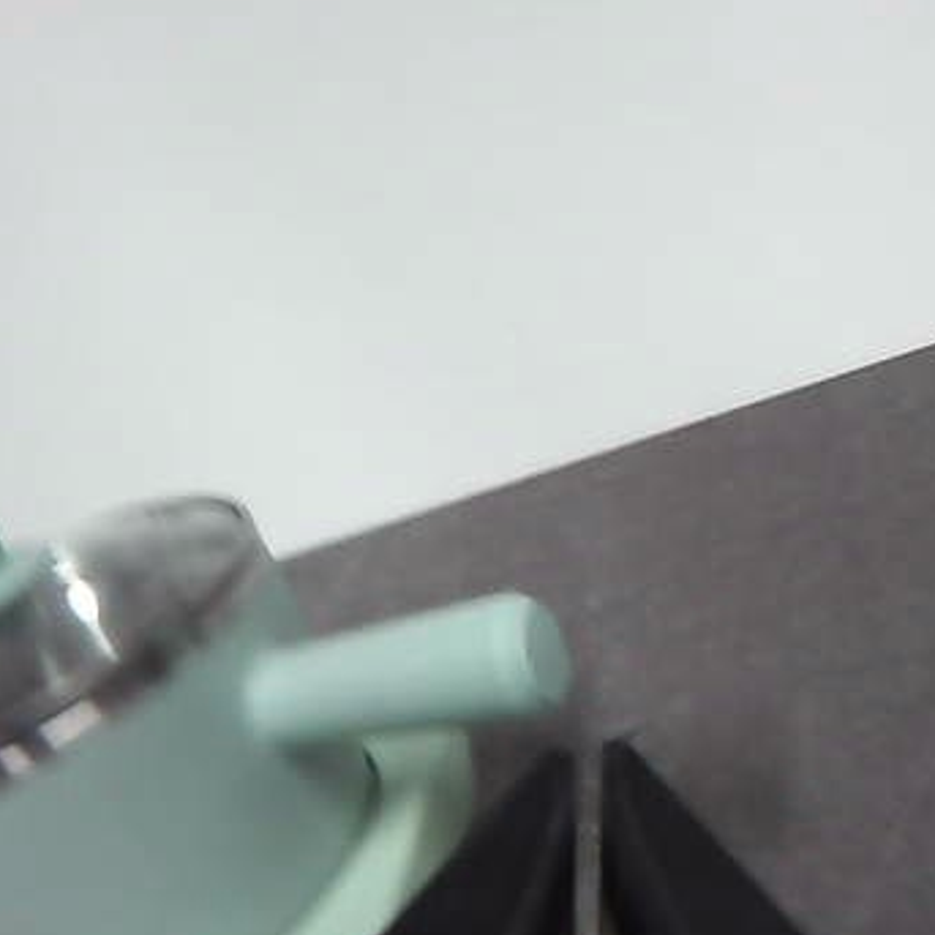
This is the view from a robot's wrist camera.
By how much should the gripper move forward to bring its tips level with the pot at (72, 840) in m?
0.144

Find the gripper displacement, left-right and up-down in the camera view, that aligns it with the pot at (72, 840). In m, please. Positive means right and down.
-0.124, 0.115

